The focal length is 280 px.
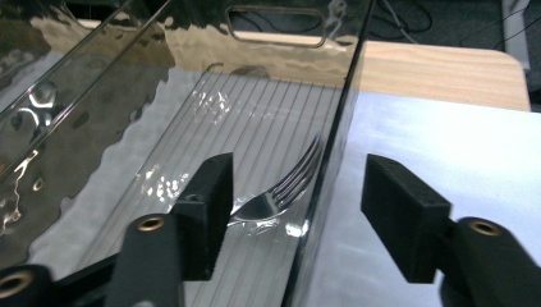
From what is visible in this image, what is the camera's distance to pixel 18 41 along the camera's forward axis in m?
0.307

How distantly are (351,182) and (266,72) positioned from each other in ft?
0.434

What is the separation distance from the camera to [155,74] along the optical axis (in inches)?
8.62

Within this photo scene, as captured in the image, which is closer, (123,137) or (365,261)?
(365,261)

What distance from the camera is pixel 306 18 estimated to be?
1461mm

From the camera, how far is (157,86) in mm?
224

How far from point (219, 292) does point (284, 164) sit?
0.095m

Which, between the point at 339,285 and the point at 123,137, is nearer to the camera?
the point at 339,285

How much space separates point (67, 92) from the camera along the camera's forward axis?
0.194 m

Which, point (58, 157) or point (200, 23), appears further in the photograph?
point (200, 23)

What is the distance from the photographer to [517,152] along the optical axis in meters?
0.191

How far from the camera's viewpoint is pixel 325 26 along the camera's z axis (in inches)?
8.43

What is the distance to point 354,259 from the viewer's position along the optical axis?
0.543 ft

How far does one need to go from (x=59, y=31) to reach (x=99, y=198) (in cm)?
24.1

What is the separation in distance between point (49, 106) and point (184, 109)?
98 millimetres

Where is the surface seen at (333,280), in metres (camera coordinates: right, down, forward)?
(0.037, 0.074, 0.161)

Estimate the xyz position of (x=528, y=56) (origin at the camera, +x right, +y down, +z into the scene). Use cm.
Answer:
(100.2, -37.5, 107.4)

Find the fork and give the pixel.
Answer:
(288, 188)
